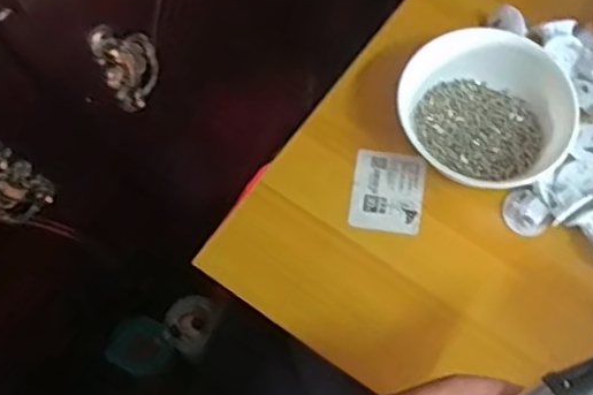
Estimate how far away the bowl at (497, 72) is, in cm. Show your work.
Opposite edges: (395, 107), (579, 107)
True size: about 13.1 cm
Size in pixels = 579 - 395 = 184 px
Focal length: about 700 px
Depth = focal length * true size / size in pixels = 700 * 13.1 / 184 = 49.8 cm
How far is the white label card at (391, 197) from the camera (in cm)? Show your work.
Opposite edges: (392, 153), (381, 231)
True size: about 5.8 cm
Size in pixels = sqrt((392 - 381)^2 + (231 - 153)^2) = 79 px
Depth = focal length * true size / size in pixels = 700 * 5.8 / 79 = 51.4 cm
